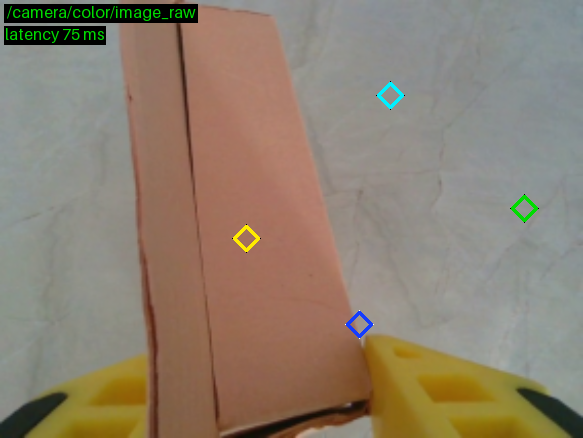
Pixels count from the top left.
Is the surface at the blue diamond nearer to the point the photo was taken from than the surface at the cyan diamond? Yes.
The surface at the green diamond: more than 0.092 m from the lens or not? Yes.
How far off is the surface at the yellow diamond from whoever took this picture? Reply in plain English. Maybe 0.094 m.
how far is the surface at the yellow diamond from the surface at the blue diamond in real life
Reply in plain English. Approximately 0.122 m.
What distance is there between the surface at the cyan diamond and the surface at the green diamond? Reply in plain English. My estimate is 0.120 m.
